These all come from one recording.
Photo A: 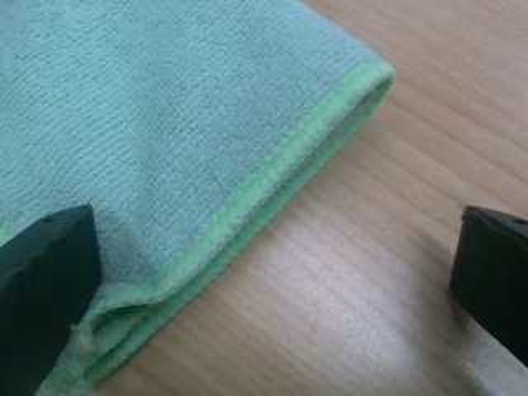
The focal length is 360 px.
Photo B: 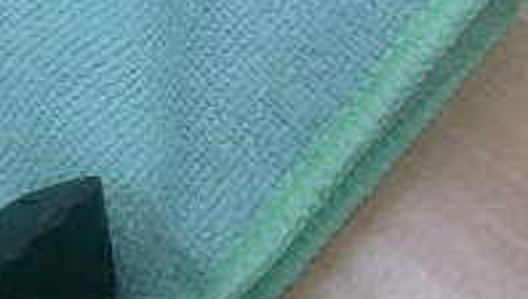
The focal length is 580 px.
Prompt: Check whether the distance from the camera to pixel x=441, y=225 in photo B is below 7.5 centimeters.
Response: No.

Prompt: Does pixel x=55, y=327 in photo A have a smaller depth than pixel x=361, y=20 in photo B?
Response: Yes.

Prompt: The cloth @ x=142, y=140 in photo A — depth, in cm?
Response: 8.7

